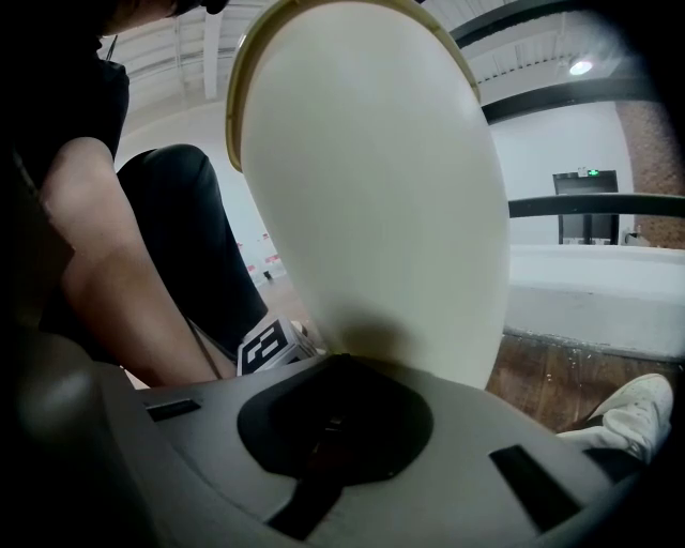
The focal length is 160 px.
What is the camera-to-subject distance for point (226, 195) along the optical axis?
179.9 centimetres

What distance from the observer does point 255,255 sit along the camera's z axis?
1.994 meters

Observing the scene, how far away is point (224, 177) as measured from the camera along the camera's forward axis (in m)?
1.747

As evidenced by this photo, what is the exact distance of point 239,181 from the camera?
1.853 metres

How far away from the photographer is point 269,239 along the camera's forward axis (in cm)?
206.5

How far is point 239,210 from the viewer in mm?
1899
